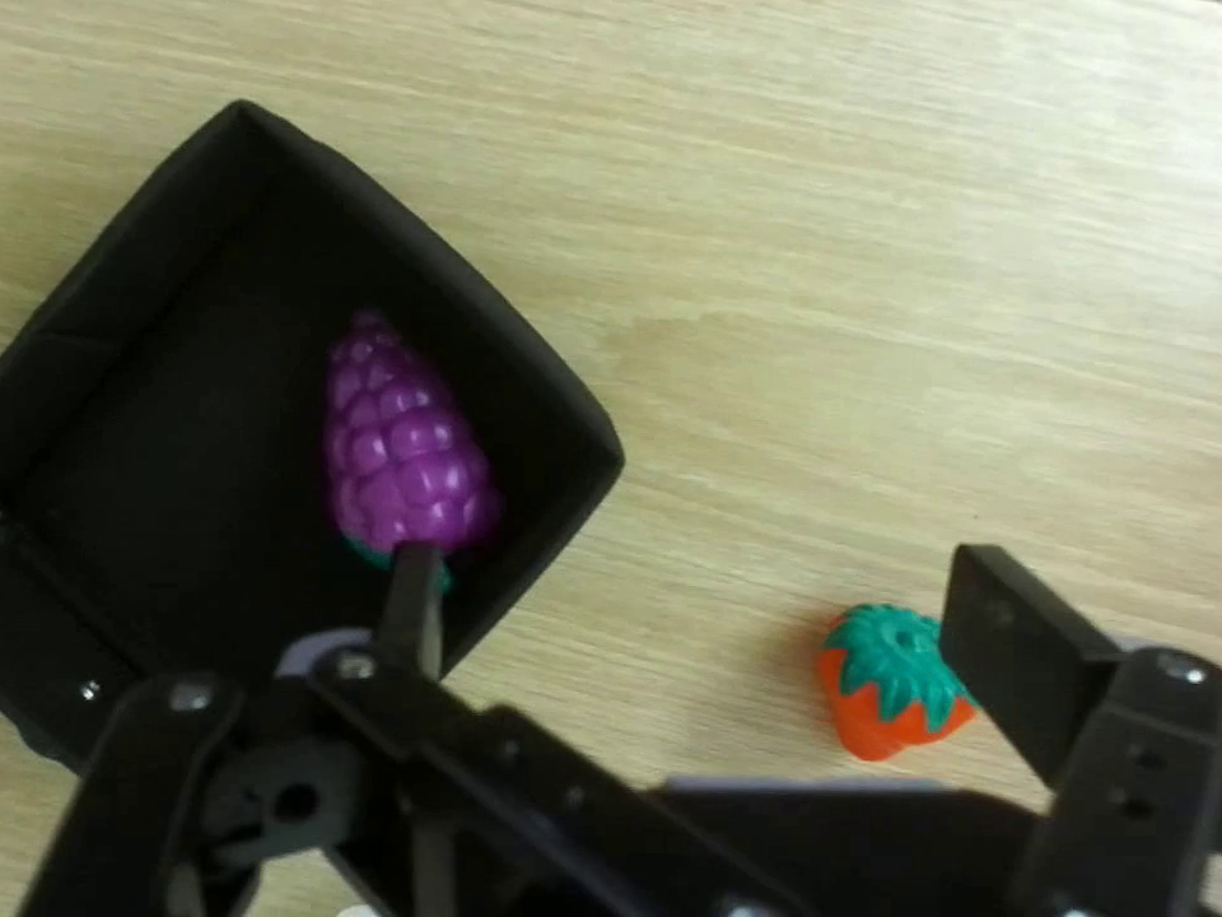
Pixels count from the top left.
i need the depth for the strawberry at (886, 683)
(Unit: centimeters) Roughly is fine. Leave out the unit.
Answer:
26
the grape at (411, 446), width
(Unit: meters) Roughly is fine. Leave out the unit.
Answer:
0.04
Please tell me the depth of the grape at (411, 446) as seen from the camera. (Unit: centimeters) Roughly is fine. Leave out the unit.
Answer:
26
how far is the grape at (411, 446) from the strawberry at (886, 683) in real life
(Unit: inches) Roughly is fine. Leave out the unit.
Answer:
6
